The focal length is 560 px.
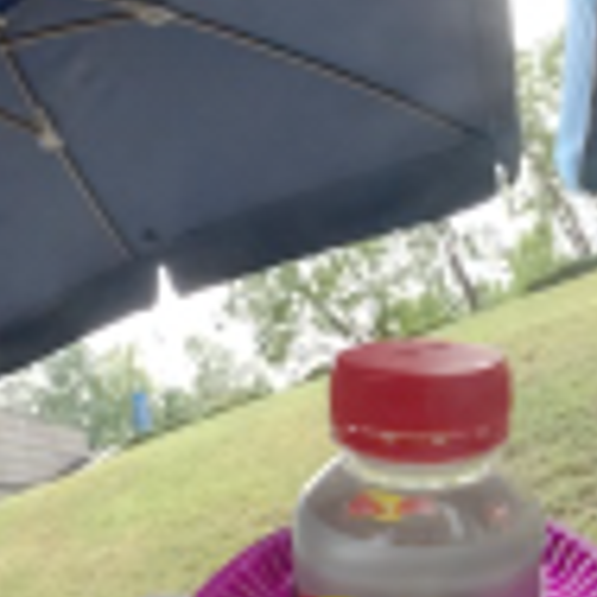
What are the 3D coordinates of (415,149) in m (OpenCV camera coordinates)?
(0.371, -0.487, 1.734)

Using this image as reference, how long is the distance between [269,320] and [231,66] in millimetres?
3697

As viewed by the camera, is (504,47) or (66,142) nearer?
(504,47)

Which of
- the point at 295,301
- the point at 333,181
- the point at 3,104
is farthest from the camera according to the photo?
the point at 295,301

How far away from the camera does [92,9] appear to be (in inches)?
50.27

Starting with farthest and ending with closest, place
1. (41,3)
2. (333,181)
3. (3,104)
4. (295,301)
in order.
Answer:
(295,301), (333,181), (3,104), (41,3)

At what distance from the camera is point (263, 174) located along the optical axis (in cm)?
178.9

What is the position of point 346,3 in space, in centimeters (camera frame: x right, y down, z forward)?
(9.6, -76.3, 129.5)

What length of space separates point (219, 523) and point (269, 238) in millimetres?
2867

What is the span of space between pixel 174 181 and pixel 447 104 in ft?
2.976

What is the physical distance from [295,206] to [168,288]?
536 mm

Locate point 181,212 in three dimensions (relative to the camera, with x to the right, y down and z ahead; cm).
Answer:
(-41.3, -29.2, 188.5)

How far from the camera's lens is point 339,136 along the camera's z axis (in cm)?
168.3

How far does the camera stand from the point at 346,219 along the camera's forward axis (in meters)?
1.777

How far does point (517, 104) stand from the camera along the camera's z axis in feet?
4.700

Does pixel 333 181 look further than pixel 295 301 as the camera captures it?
No

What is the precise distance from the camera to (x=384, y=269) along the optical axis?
486.2 cm

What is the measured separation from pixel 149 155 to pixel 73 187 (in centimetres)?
30.7

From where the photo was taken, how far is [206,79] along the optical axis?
1.498m

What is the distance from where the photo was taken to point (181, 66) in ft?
4.787

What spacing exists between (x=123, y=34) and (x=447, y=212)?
3.650 feet

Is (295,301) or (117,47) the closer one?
(117,47)

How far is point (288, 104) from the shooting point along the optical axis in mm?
1585
